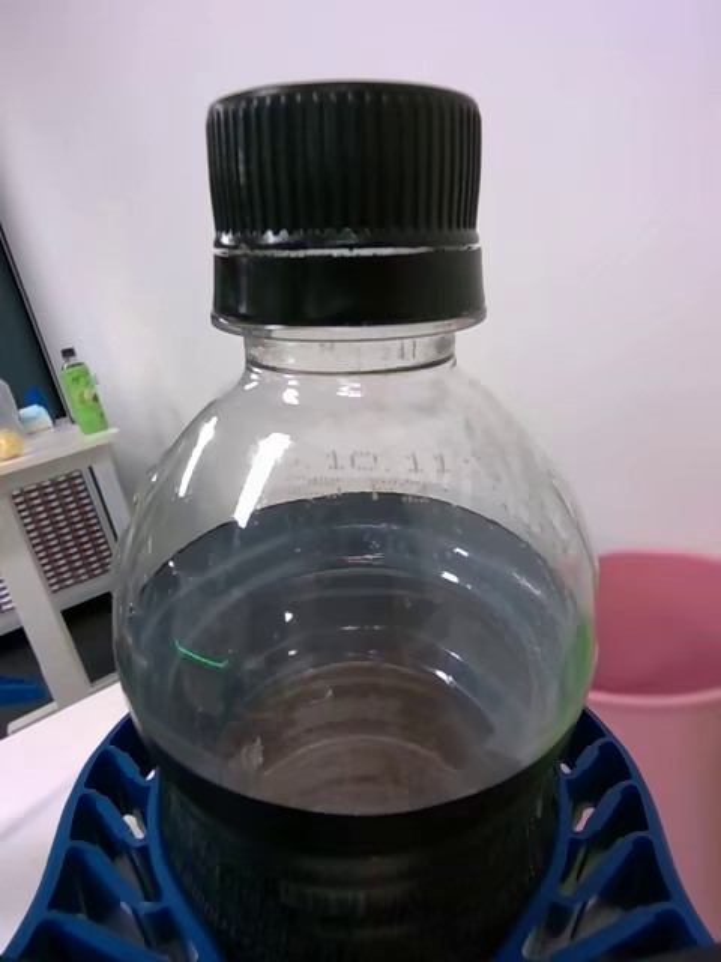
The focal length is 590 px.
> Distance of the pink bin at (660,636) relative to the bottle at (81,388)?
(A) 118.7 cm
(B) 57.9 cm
(A) 118.7 cm
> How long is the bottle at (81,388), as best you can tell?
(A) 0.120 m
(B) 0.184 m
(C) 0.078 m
(B) 0.184 m
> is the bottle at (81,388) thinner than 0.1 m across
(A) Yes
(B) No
(A) Yes
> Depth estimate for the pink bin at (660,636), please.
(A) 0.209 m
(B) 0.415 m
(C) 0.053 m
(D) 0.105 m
(B) 0.415 m
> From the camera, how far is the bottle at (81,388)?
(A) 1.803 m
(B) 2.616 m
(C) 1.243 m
(C) 1.243 m
